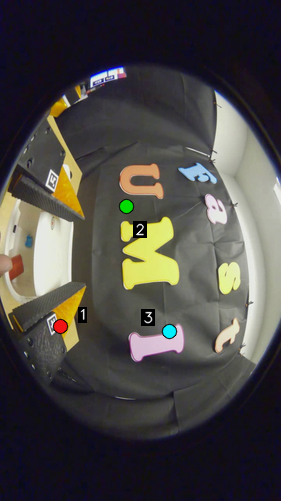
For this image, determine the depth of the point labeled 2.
26.7 inches
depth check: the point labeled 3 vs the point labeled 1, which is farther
the point labeled 3
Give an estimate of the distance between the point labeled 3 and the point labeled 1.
23.3 inches
